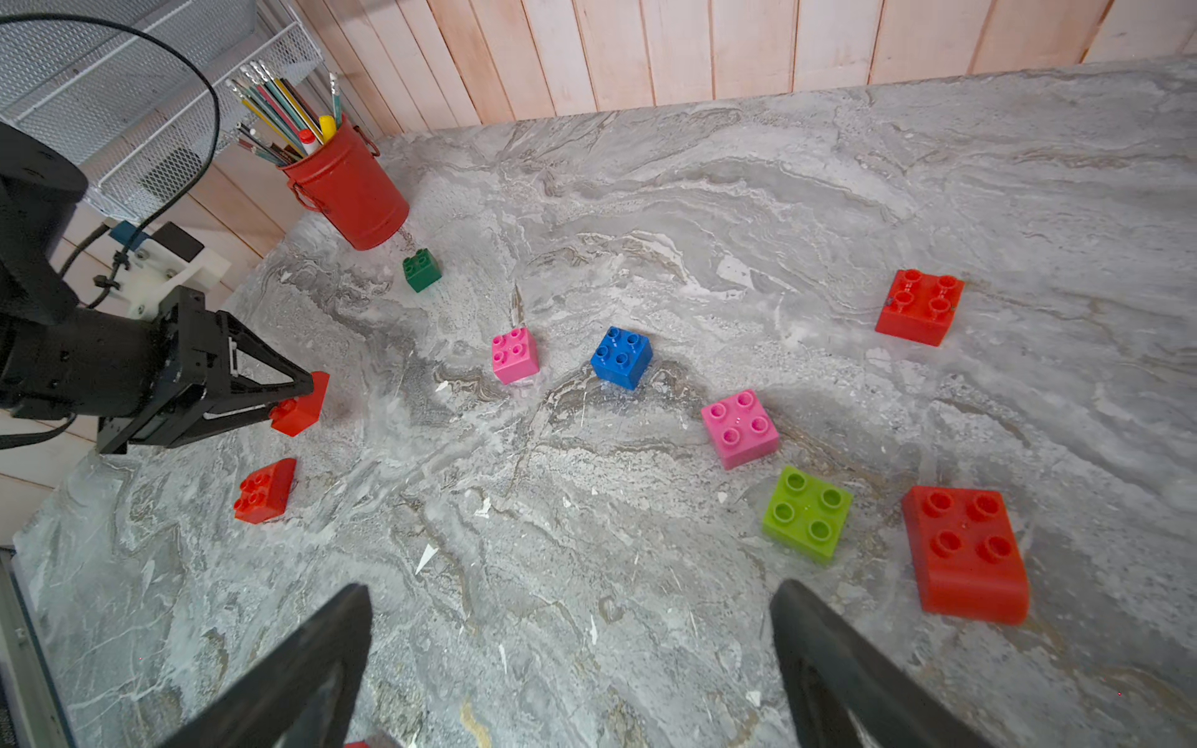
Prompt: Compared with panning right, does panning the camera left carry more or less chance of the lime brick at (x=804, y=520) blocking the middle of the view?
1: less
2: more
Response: 1

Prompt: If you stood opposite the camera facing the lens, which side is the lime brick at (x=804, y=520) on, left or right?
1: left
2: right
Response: 1

